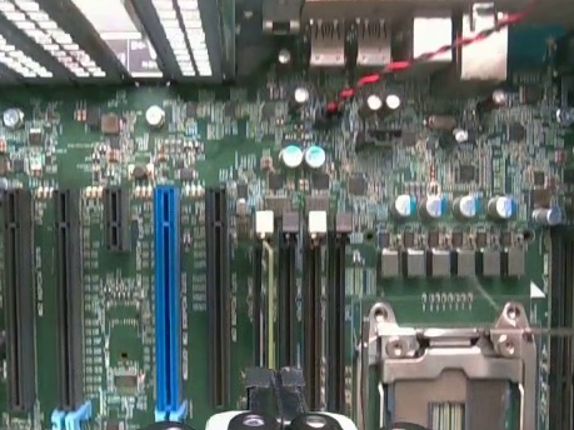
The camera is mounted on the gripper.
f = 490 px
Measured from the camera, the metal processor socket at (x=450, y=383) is 20.9 centimetres away.
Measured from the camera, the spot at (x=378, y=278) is 20.9 centimetres away.
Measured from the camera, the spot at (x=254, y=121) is 20.4 centimetres away.
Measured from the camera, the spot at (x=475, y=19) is 18.1 centimetres away.
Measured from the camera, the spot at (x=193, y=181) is 20.1 centimetres away.
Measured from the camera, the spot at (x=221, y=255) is 19.5 centimetres away.
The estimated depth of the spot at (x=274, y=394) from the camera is 13.2 centimetres.
